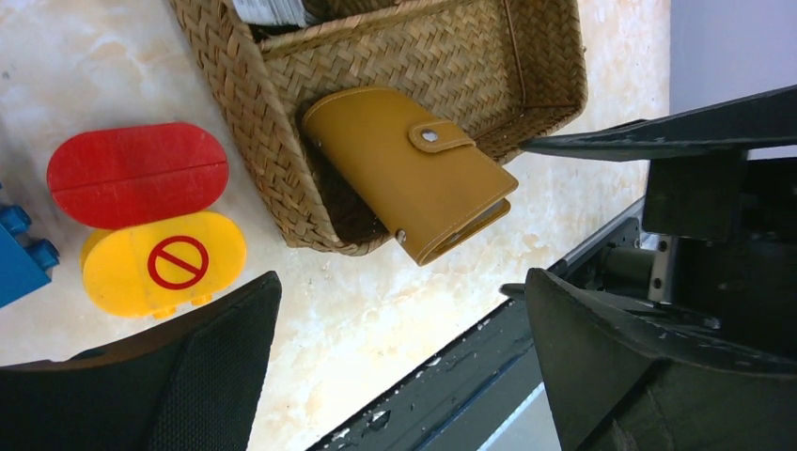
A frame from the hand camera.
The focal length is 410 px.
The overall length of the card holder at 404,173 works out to 11 cm.
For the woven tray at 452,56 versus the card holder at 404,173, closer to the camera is the card holder.
